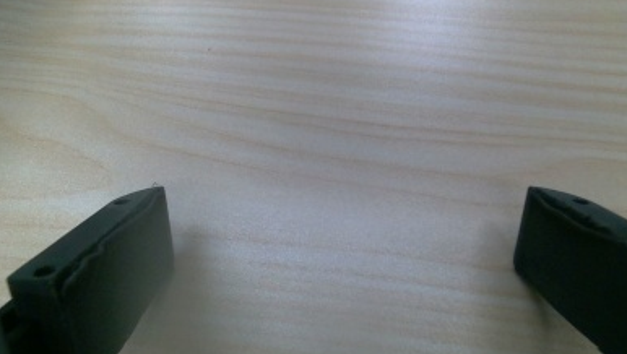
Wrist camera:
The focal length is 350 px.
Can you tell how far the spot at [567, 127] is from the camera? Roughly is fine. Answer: Its depth is about 12 centimetres.
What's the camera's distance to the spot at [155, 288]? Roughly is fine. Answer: Approximately 8 centimetres.
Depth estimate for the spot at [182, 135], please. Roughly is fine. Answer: Roughly 12 centimetres from the viewpoint.
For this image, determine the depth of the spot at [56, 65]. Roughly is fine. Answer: About 13 centimetres from the camera.
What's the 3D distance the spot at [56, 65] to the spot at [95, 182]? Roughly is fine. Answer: I get 6 centimetres.
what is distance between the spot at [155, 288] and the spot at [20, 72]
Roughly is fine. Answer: Roughly 11 centimetres in a straight line.
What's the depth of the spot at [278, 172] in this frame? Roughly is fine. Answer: Somewhere near 11 centimetres.
